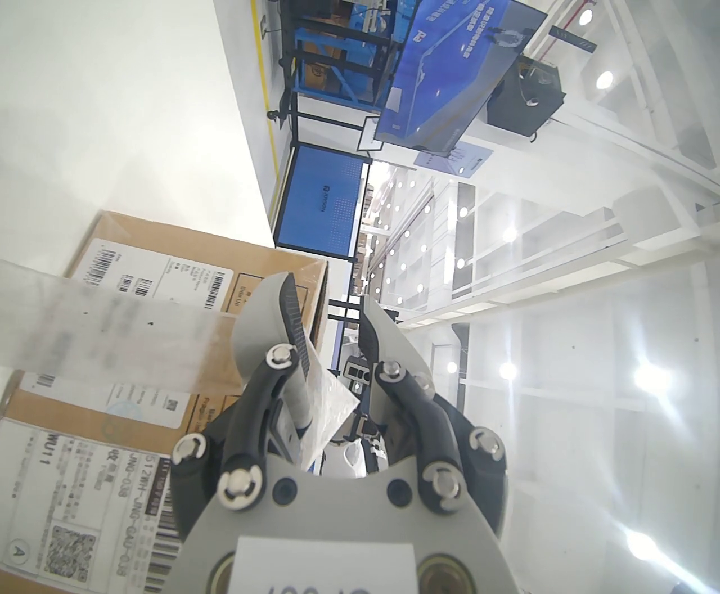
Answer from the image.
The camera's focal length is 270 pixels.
distance from camera to the spot at pixel (554, 251) = 4.0 m
line length the spot at pixel (438, 304) to the spot at pixel (92, 63) = 5.8 m
range to the spot at pixel (454, 333) = 5.5 m
the spot at pixel (438, 304) range from camera = 5.5 m
larger camera distance the spot at pixel (92, 63) or the spot at pixel (587, 167) = the spot at pixel (587, 167)
